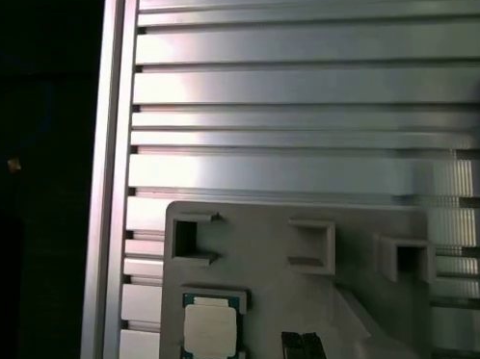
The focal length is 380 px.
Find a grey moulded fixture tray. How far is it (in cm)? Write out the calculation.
Position in the image: (311, 244)
Edges: (163, 281), (428, 292)
Apparent size = √((428 - 163)² + (292 - 281)²) = 265 px
Actual size ≈ 22.0 cm
Depth = focal length · actual size / apparent size = 380 · 22.0 / 265 = 31.5 cm
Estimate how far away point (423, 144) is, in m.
0.327
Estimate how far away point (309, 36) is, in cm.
34.0
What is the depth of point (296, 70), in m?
0.339
